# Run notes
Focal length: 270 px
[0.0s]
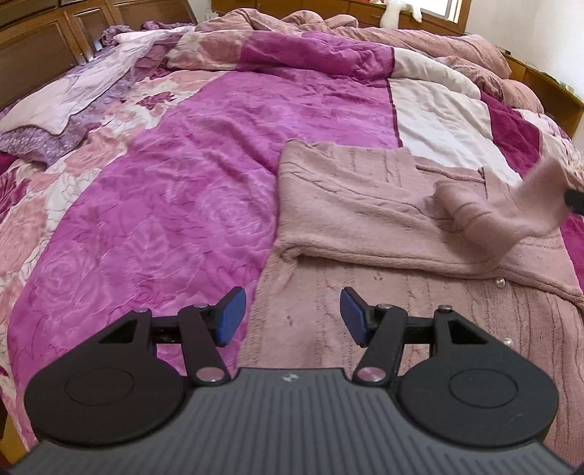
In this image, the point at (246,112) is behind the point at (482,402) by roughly 0.399 m.
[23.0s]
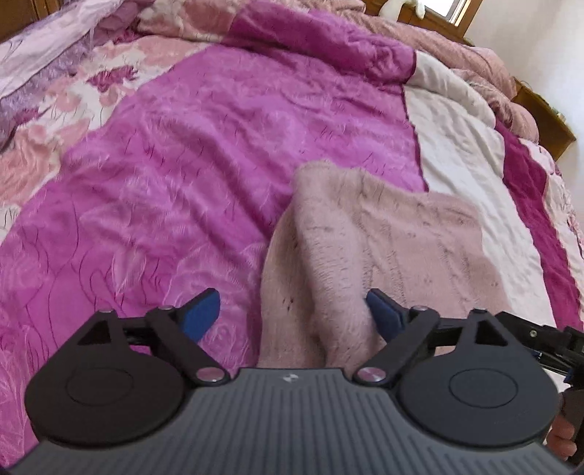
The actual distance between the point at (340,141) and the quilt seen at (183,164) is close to 0.200 m.
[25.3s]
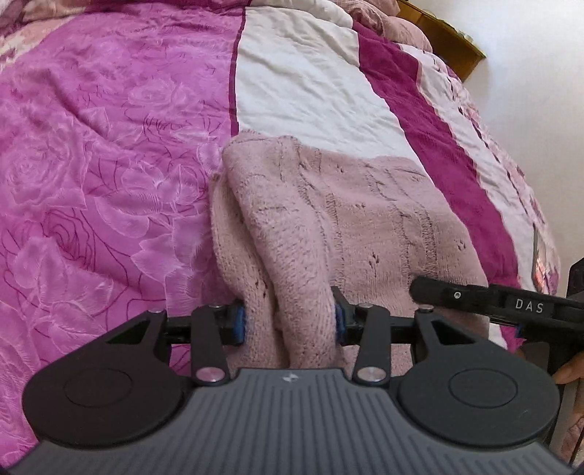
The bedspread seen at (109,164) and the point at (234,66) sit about 0.259 m from each other.
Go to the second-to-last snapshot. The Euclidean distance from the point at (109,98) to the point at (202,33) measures 0.288 m.
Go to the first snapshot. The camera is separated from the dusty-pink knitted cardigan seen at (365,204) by 0.269 m.
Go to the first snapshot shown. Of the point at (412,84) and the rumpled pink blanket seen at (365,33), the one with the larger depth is the rumpled pink blanket seen at (365,33).
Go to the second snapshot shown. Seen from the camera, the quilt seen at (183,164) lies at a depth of 0.237 m.
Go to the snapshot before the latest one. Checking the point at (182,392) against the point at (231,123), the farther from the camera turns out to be the point at (231,123).
